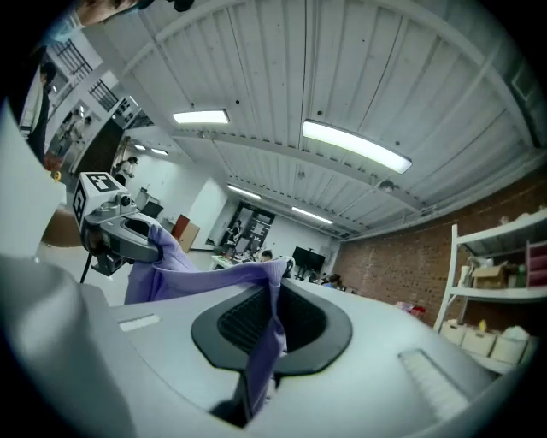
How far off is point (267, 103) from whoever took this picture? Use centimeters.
136.1 centimeters
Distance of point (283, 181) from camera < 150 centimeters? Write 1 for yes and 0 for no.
0
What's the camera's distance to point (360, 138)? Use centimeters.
98.0 centimeters
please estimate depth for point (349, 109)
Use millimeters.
1051 millimeters
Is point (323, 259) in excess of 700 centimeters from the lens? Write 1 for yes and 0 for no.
0
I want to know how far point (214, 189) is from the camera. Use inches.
154.1 inches
